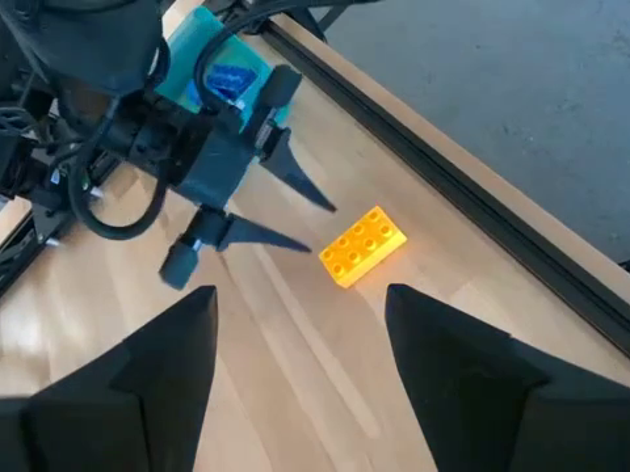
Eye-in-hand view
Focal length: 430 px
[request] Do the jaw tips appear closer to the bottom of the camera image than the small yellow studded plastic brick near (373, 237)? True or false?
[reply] true
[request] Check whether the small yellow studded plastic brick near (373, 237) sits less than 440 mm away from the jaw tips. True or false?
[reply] true
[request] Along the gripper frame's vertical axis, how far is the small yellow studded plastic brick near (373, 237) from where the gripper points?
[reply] 65 mm down
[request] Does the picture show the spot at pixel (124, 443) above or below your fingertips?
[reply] below
